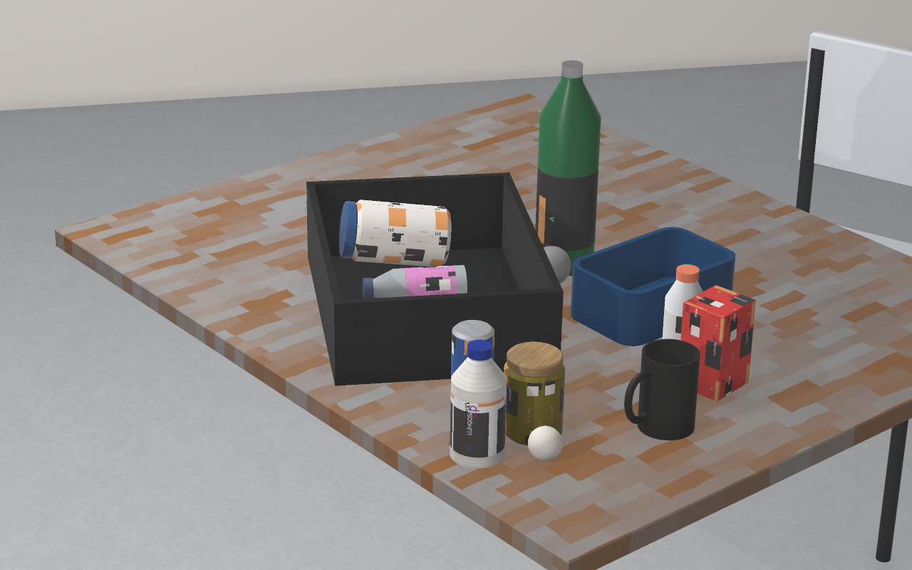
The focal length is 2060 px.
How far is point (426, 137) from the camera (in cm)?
347.9
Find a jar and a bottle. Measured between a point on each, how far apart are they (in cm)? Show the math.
Jar: pixel (534, 389), depth: about 252.5 cm
Bottle: pixel (417, 282), depth: about 287.6 cm
Offset in the image plane: about 19.9 cm
Depth offset = 287.6 - 252.5 = 35.1 cm
Distance = sqrt(offset in the image plane^2 + depth offset^2) = sqrt(19.9^2 + 35.1^2) = 40.3 cm
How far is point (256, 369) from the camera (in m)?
2.764
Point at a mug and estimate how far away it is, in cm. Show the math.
Location: (665, 390)
Opposite edges: (657, 438), (665, 339)
Size in the image = sqrt((665 - 657)^2 + (438 - 339)^2) = 99 px
Actual size: about 12.6 cm
Distance = focal length * actual size / size in the image = 2060 * 12.6 / 99 = 262.2 cm
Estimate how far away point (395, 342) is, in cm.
268.3
